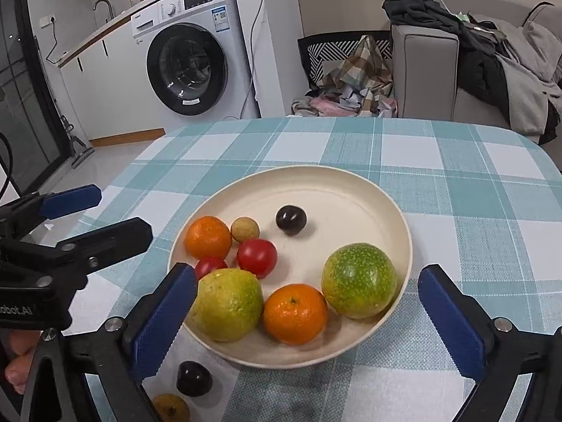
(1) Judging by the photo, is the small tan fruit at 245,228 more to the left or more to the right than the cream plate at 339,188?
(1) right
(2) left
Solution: (2)
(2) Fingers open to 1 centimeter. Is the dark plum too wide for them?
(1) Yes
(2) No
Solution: (1)
